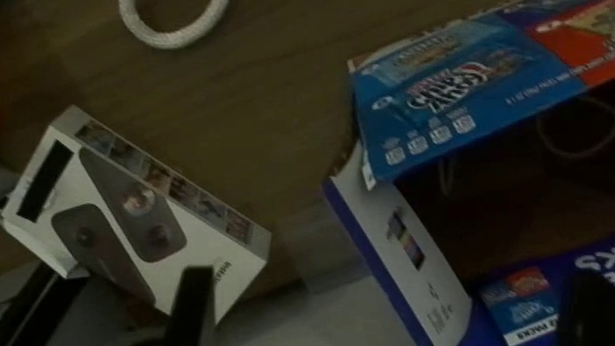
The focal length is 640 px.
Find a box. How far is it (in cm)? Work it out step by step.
Location: (106, 212)
Edge pixels: (28, 164), (236, 299)
Span in the image = sqrt((236 - 28)**2 + (299 - 164)**2) = 248 px
Real span ~ 23.3 cm
Distance = focal length * real span / span in the image = 640 * 23.3 / 248 = 60.1 cm
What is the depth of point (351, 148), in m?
0.42
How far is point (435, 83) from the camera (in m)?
0.42
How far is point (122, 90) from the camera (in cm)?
61.2
